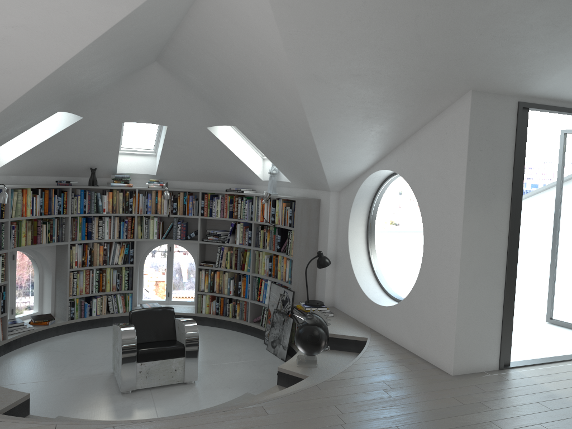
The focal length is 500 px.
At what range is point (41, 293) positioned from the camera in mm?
7086

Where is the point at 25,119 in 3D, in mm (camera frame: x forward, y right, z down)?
(4736, -2492, -764)

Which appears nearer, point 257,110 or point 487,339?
point 487,339

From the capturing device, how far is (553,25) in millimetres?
3425

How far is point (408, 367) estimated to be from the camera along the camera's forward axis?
4.43m

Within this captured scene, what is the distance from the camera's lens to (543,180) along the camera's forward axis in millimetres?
18159

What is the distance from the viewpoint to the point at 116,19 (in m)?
2.93

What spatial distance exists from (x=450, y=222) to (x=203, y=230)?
14.0 ft

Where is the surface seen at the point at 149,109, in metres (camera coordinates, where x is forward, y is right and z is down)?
(6.27, -1.72, -1.14)

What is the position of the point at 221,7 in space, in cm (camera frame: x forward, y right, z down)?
(336, -44, -130)

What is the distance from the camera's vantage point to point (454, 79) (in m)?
3.97

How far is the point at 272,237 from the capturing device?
6.96 m

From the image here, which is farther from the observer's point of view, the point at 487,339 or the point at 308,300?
the point at 308,300

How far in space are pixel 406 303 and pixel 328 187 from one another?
1.80 m

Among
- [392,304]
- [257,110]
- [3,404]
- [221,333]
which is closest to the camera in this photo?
[3,404]

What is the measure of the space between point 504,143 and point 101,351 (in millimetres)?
5280

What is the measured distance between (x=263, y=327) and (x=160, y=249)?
25462mm

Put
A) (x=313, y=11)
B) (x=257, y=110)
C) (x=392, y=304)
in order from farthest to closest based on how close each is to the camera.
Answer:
(x=392, y=304) → (x=257, y=110) → (x=313, y=11)

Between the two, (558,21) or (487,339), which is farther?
(487,339)

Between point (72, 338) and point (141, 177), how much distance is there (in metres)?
2.49

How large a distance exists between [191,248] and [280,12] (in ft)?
17.7

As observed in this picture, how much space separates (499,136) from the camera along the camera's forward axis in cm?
430

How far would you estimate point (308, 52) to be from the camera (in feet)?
11.3
